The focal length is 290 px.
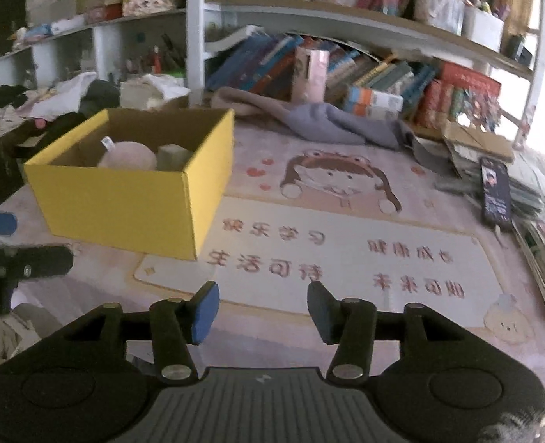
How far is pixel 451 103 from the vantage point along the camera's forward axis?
71.6 cm

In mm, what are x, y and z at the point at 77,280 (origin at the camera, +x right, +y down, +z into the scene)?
(-233, 72, 288)

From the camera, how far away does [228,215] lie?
407mm

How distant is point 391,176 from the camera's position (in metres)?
0.548

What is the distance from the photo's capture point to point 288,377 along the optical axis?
0.181ft

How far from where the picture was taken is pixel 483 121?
0.625 metres

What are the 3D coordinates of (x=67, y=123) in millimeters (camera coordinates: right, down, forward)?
(-573, -274, 633)

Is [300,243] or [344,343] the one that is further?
[300,243]

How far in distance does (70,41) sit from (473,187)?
5.198ft

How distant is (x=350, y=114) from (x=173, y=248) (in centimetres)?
53.8

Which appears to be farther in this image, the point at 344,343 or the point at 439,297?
the point at 439,297

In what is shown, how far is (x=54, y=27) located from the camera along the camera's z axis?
0.678 metres

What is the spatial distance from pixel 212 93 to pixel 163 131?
0.409 metres

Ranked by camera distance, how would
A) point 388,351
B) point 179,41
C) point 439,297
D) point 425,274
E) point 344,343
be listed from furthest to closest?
point 179,41
point 425,274
point 439,297
point 388,351
point 344,343

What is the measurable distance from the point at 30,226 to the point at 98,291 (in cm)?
21.3

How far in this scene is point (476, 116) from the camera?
2.032 feet

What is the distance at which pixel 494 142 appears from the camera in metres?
0.520

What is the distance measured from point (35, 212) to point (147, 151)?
0.819 ft

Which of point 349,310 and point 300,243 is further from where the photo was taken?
point 300,243

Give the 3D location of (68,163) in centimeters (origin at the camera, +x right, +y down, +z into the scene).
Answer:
(-30.7, -8.8, 35.5)

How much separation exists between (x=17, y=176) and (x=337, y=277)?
2.952ft

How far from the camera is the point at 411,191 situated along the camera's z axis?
0.507 m

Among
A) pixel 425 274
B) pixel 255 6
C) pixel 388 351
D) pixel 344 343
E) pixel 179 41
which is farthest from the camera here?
pixel 179 41
